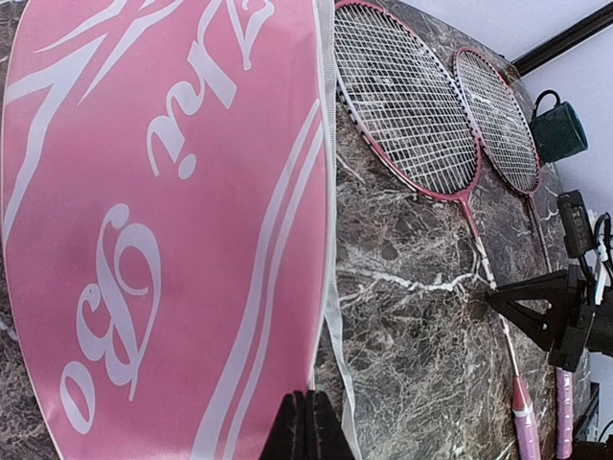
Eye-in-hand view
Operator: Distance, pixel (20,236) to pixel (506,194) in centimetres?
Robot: 46.4
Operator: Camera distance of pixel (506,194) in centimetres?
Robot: 35.3
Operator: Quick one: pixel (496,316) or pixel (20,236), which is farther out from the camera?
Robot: pixel (496,316)
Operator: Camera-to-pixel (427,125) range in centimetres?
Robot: 30.7
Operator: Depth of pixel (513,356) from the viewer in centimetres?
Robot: 29.2
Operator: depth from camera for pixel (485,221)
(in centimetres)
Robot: 31.5
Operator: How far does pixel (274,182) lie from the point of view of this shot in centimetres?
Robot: 18.6
